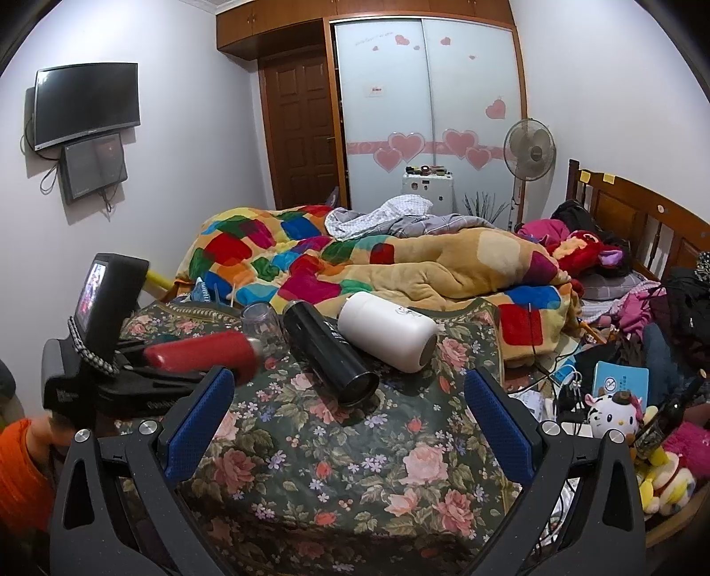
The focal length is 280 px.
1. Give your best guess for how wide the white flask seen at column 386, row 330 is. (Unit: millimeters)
80 mm.
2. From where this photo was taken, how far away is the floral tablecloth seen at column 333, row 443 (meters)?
0.304 m.
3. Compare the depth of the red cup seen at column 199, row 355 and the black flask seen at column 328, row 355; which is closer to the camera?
The red cup.
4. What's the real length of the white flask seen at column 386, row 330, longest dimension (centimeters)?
14.6 cm.
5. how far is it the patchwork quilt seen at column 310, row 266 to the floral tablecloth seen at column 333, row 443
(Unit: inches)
23.8 in.
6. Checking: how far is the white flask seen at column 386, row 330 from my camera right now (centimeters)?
36.3 cm.
